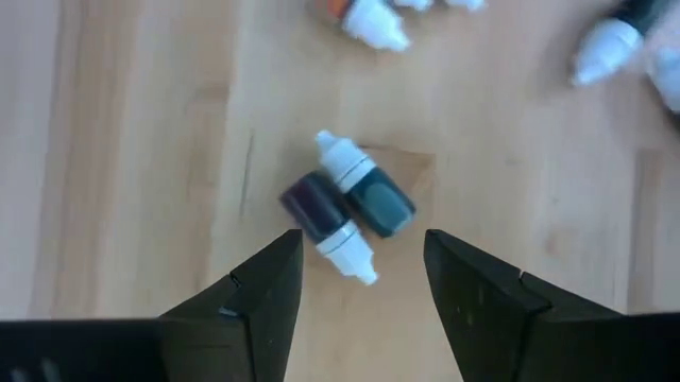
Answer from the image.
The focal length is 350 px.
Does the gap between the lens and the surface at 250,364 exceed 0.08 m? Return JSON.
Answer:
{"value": false}
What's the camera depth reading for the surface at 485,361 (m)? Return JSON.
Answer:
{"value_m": 0.076}
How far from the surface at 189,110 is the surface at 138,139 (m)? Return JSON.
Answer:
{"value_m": 0.024}
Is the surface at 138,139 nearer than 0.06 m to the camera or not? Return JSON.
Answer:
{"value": false}
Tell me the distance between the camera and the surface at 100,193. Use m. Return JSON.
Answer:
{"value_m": 0.143}
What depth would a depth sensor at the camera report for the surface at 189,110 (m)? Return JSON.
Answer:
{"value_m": 0.145}
